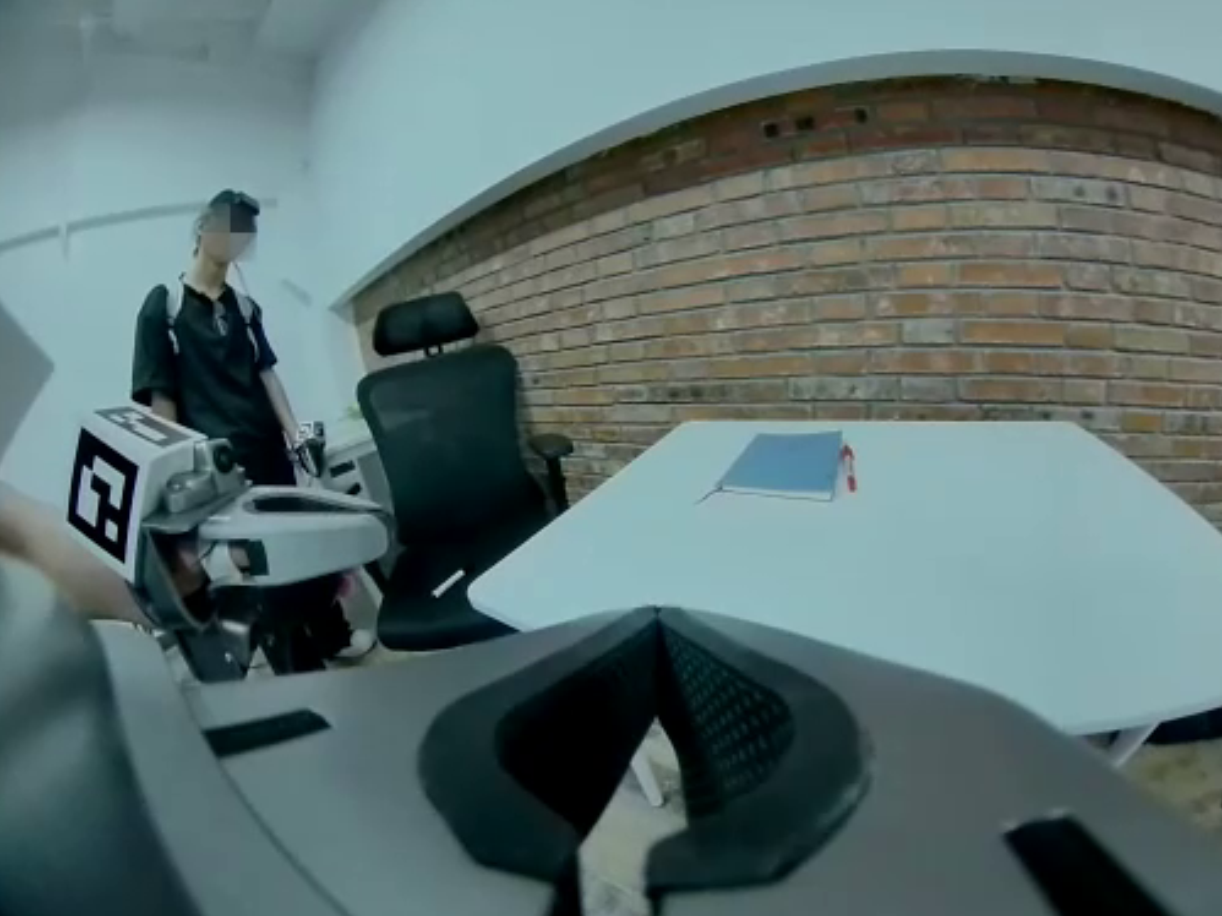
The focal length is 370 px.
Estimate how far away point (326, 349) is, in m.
1.715
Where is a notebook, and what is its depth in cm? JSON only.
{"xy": [782, 464], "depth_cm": 51.8}
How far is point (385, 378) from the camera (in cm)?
103.0
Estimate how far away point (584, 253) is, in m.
0.981
